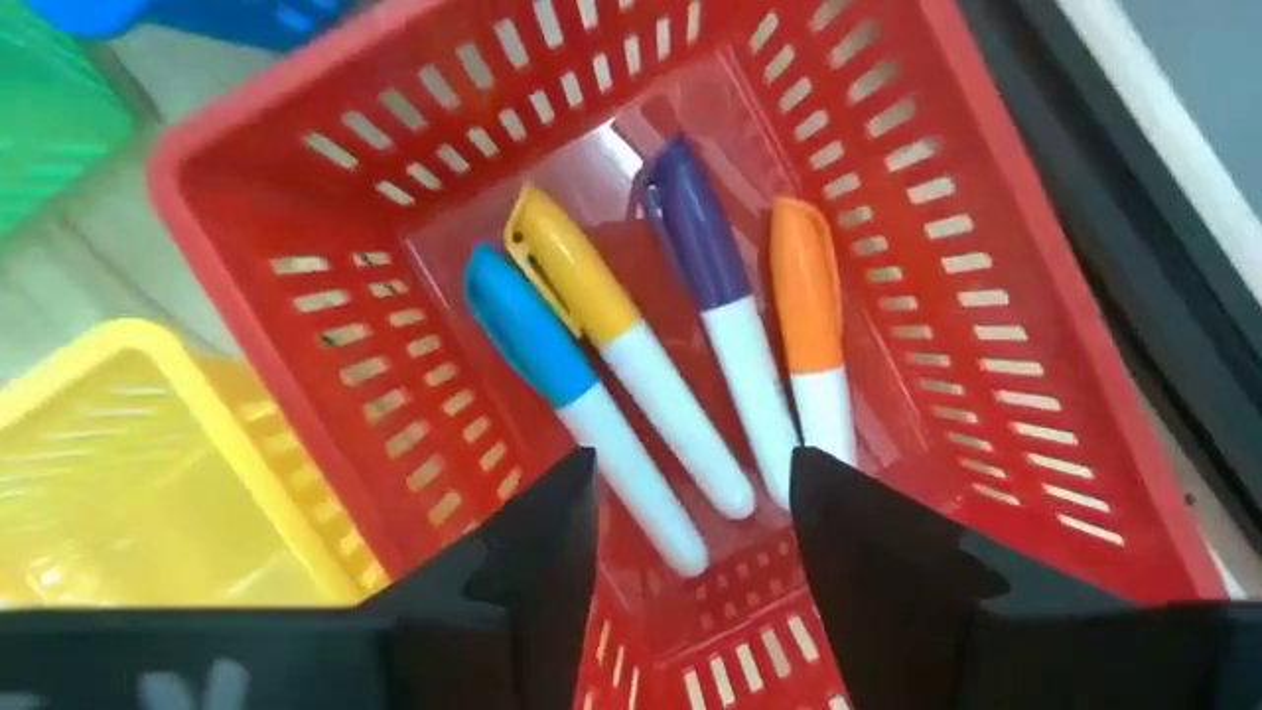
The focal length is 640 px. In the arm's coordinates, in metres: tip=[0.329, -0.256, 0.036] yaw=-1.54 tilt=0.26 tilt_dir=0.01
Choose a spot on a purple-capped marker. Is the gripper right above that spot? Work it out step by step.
Purple-capped marker: at (712, 324)
Where the gripper would land: (679, 426)
Gap right in the image ≈ 0.007 m
Gap up in the image ≈ 0.023 m
Image right, in the arm's axes = (cos(yaw), sin(yaw)) = (cos(-1.54), sin(-1.54)) = (0.031, -1.000)
Image up, in the arm's axes = (-sin(yaw), cos(yaw)) = (1.000, 0.031)
Move = gap right × image right + gap up × image up = 0.007 × (0.031, -1.000) + 0.023 × (1.000, 0.031) = (0.023, -0.006) m
New position = tip + move = (0.329, -0.256) + (0.023, -0.006) = (0.352, -0.262) m
Distance to move = √(0.023² + (-0.006)²) = 0.024 m
Lined up (within 0.02 m)? 0.024 ≥ 0.02, so no
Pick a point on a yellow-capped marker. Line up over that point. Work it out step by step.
Yellow-capped marker: at (622, 346)
Where the gripper would land: (679, 426)
Gap right in the image ≈ -0.013 m
Gap up in the image ≈ 0.018 m
Image right, in the arm's axes = (cos(yaw), sin(yaw)) = (cos(-1.54), sin(-1.54)) = (0.031, -1.000)
Image up, in the arm's axes = (-sin(yaw), cos(yaw)) = (1.000, 0.031)
Move = gap right × image right + gap up × image up = -0.013 × (0.031, -1.000) + 0.018 × (1.000, 0.031) = (0.018, 0.014) m
New position = tip + move = (0.329, -0.256) + (0.018, 0.014) = (0.347, -0.242) m
Distance to move = √(0.018² + 0.014²) = 0.023 m
Lined up to begin with (within 0.02 m)? 0.023 ≥ 0.02, so no
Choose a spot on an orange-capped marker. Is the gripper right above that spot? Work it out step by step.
Orange-capped marker: at (807, 314)
Where the gripper would land: (679, 426)
Gap right in the image ≈ 0.027 m
Gap up in the image ≈ 0.025 m
Image right, in the arm's axes = (cos(yaw), sin(yaw)) = (cos(-1.54), sin(-1.54)) = (0.031, -1.000)
Image up, in the arm's axes = (-sin(yaw), cos(yaw)) = (1.000, 0.031)
Move = gap right × image right + gap up × image up = 0.027 × (0.031, -1.000) + 0.025 × (1.000, 0.031) = (0.026, -0.026) m
New position = tip + move = (0.329, -0.256) + (0.026, -0.026) = (0.355, -0.282) m
Distance to move = √(0.026² + (-0.026)²) = 0.037 m
Lined up (within 0.02 m)? 0.037 ≥ 0.02, so no
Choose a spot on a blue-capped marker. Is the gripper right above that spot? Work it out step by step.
Blue-capped marker: at (572, 403)
Where the gripper would land: (679, 426)
Gap right in the image ≈ -0.024 m
Gap up in the image ≈ 0.006 m
Image right, in the arm's axes = (cos(yaw), sin(yaw)) = (cos(-1.54), sin(-1.54)) = (0.031, -1.000)
Image up, in the arm's axes = (-sin(yaw), cos(yaw)) = (1.000, 0.031)
Move = gap right × image right + gap up × image up = -0.024 × (0.031, -1.000) + 0.006 × (1.000, 0.031) = (0.005, 0.024) m
New position = tip + move = (0.329, -0.256) + (0.005, 0.024) = (0.334, -0.232) m
Distance to move = √(0.005² + 0.024²) = 0.025 m
Lined up (within 0.02 m)? 0.025 ≥ 0.02, so no
